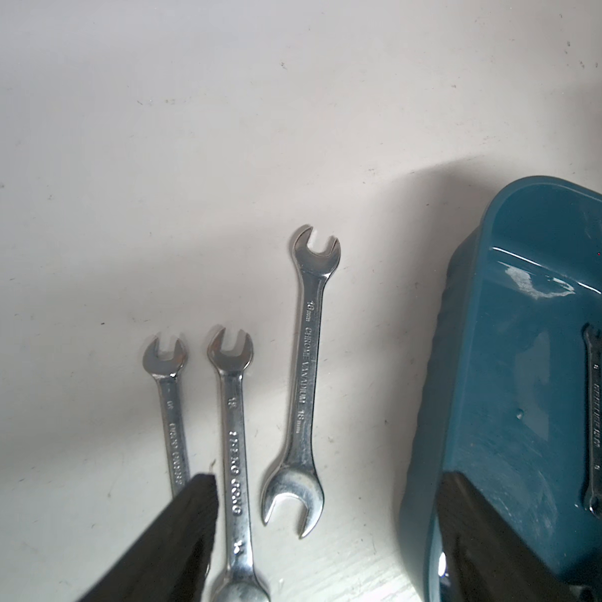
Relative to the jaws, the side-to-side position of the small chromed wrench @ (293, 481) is 0.9in to the left.
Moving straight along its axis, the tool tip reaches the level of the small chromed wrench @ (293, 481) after 2.6in.
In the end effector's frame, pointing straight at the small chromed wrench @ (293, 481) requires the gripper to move down.
